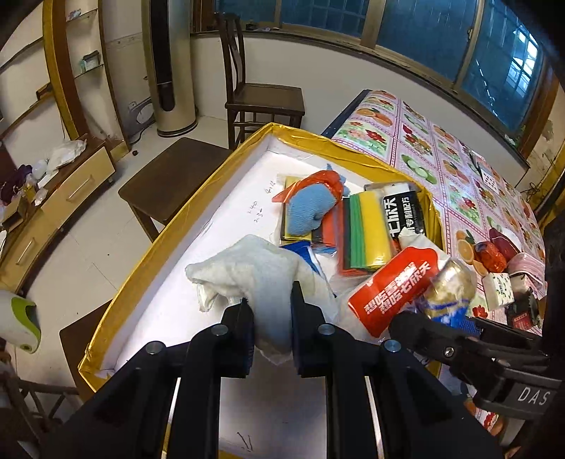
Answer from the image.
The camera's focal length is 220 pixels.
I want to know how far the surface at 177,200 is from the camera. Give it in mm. ~600 millimeters.
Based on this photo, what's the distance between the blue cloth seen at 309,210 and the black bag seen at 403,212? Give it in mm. ~99 millimeters.
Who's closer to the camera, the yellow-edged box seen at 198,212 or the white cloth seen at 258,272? The white cloth.
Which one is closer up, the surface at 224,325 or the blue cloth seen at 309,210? The surface at 224,325.
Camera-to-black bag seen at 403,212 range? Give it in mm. ~183 millimeters.
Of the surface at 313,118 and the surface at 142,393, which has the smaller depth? The surface at 142,393.
